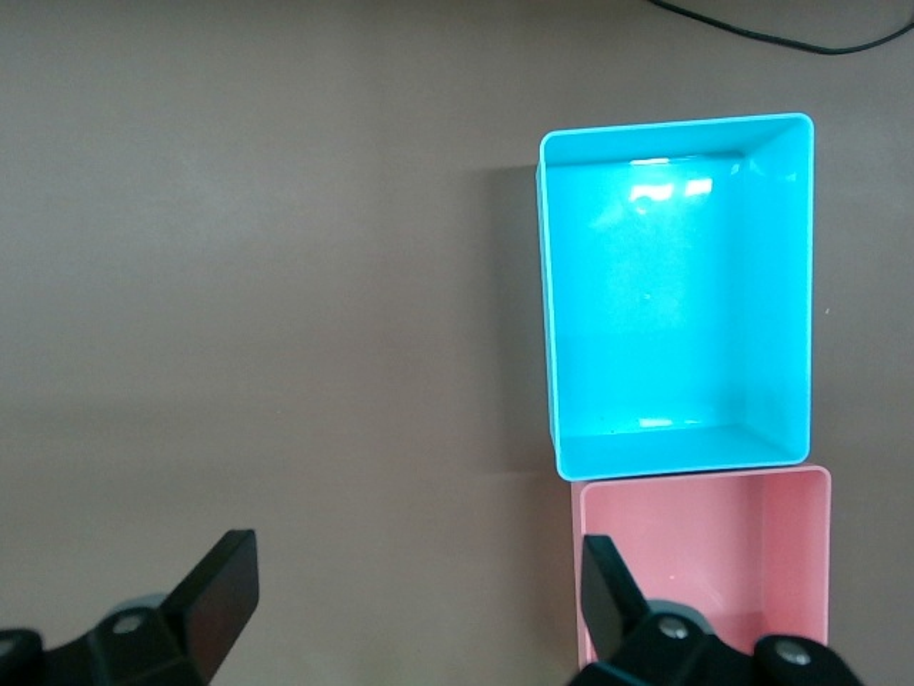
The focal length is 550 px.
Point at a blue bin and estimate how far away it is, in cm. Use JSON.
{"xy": [677, 225], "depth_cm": 58.8}
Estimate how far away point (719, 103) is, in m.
0.57
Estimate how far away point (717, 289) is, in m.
0.60
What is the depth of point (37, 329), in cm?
60.8
